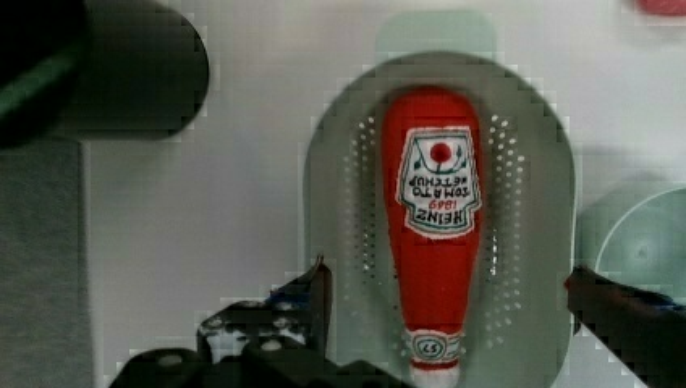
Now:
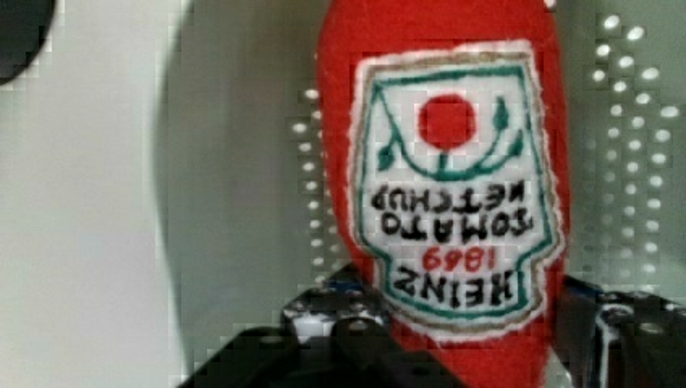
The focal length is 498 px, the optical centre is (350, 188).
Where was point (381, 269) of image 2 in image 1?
moved
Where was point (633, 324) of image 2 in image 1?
on the gripper
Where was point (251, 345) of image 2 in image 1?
on the gripper
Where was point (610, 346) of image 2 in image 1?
on the gripper
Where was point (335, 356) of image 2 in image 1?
on the gripper
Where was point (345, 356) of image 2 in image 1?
on the gripper
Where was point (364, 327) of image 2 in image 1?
on the gripper
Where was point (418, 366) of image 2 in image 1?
on the gripper
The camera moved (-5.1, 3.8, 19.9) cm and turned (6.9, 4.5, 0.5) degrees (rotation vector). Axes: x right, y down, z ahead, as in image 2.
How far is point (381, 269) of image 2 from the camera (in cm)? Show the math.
Same point in image 1: it moved, so can't triangulate
Estimated depth ≈ 13.2 cm
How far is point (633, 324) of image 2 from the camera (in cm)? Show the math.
Same point in image 1: it moves with the camera, so can't triangulate
Estimated depth ≈ 11.3 cm
